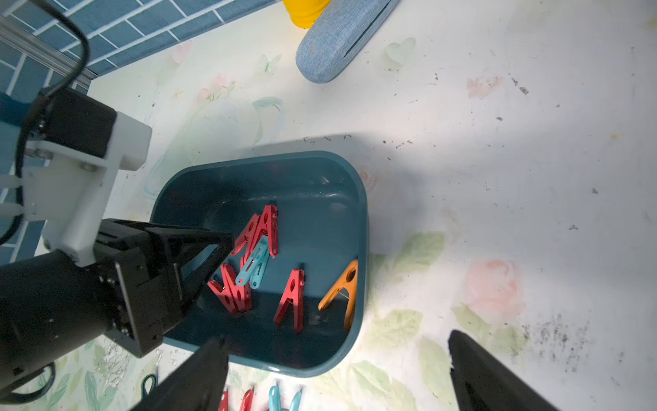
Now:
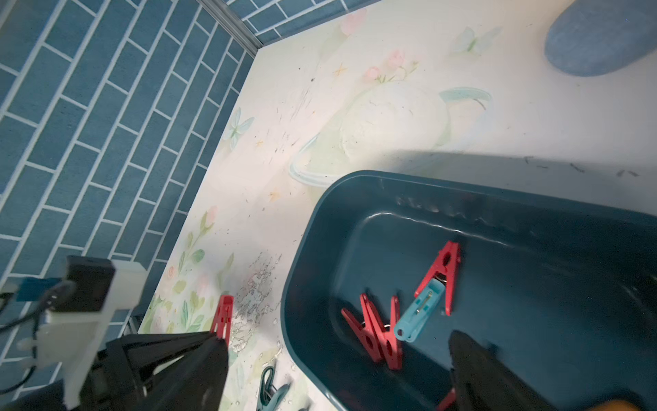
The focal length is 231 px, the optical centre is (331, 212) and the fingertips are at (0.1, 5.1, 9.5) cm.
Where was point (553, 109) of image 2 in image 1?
[313, 105]
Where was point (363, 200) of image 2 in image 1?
[203, 194]
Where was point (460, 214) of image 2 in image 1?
[270, 183]
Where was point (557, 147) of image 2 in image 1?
[317, 128]
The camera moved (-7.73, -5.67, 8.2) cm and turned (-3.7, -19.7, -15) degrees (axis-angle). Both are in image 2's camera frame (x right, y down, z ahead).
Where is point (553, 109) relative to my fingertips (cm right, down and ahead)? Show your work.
In image 1: (313, 105)
Lens distortion: small
Without the rotation = (313, 105) rotated by (3.7, 19.7, 15) degrees = (428, 90)
Disparity in x = 428 - 553 = -125 px
Pixels from centre = 428 - 331 = 97 px
Depth = (focal length * move right - pixels from centre * move ahead) / disparity = (231 * (-7.73) - 97 * 8.2) / (-125) = (-1785.63 - 795.4) / (-125) = -2581.03 / (-125) = 20.6 cm
Right of the camera ≈ 19.9 cm
Down from the camera ≈ -8.7 cm
From the fingertips = (right, down, depth) - fingertips = (19.9, -8.7, 20.6) - (0.1, 5.1, 9.5) = (19.8, -13.8, 11.1) cm
Is that point where the fingertips would close? no
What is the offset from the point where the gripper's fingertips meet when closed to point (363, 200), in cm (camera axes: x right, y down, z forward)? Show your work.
In image 1: (203, 194)
Lens distortion: small
Without the rotation = (203, 194) rotated by (3.7, 19.7, 15) degrees = (301, 162)
Disparity in x = 301 - 363 = -62 px
Pixels from centre = 301 - 331 = -30 px
Depth = (focal length * move right - pixels from centre * move ahead) / disparity = (231 * (-7.73) - (-30) * 8.2) / (-62) = (-1785.63 - (-246)) / (-62) = -1539.63 / (-62) = 24.8 cm
Right of the camera = (x - centre x) * depth / focal length = (363 - 331) * 24.8 / 231 = 3.4 cm
Down from the camera = (y - centre y) * depth / focal length = (200 - 212) * 24.8 / 231 = -1.3 cm
From the fingertips = (right, down, depth) - fingertips = (3.4, -1.3, 24.8) - (0.1, 5.1, 9.5) = (3.3, -6.4, 15.3) cm
Is that point where the fingertips would close? no
